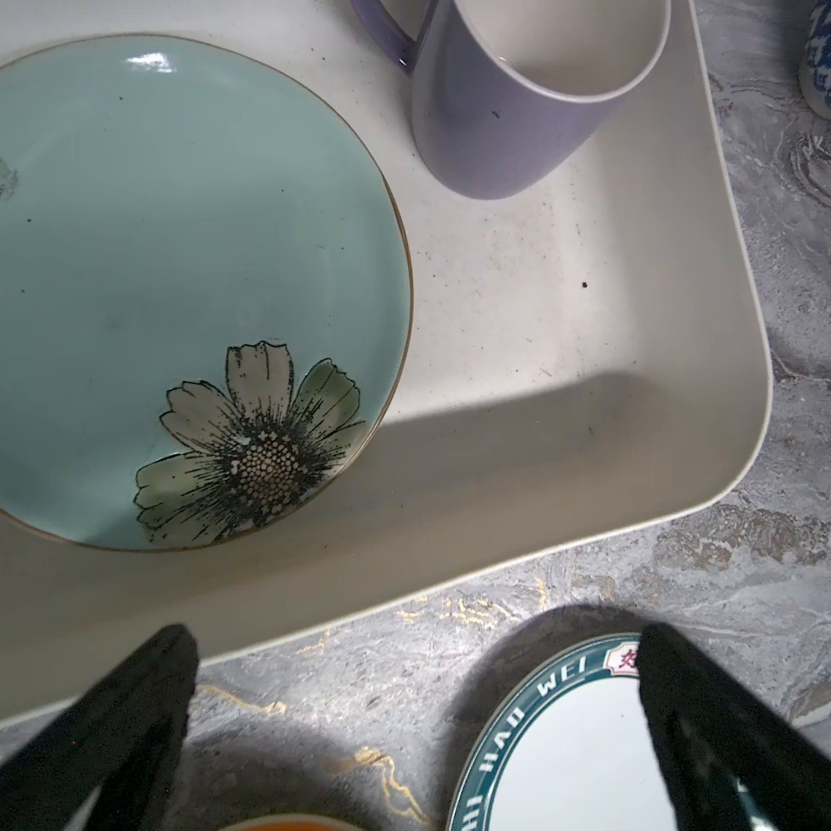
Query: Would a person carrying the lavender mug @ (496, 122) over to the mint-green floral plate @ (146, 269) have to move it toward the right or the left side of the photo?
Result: left
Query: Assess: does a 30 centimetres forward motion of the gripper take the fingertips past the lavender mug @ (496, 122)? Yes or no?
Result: yes
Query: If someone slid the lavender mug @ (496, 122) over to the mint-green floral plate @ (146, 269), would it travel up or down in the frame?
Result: down
